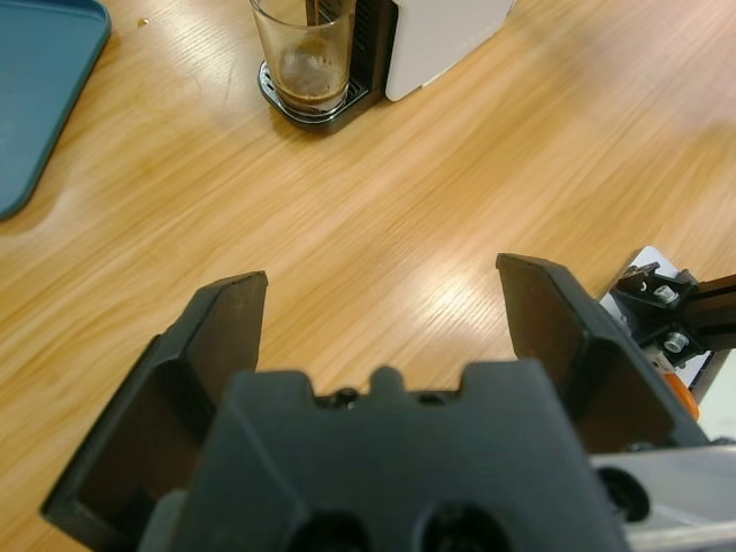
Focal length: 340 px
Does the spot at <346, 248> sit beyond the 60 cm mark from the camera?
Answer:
No.
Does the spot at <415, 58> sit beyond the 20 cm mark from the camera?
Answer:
Yes.
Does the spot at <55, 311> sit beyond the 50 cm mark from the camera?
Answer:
No.
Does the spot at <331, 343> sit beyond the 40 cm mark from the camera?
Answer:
No.
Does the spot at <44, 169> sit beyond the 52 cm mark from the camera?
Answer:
No.
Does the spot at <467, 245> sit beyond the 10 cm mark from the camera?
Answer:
Yes.
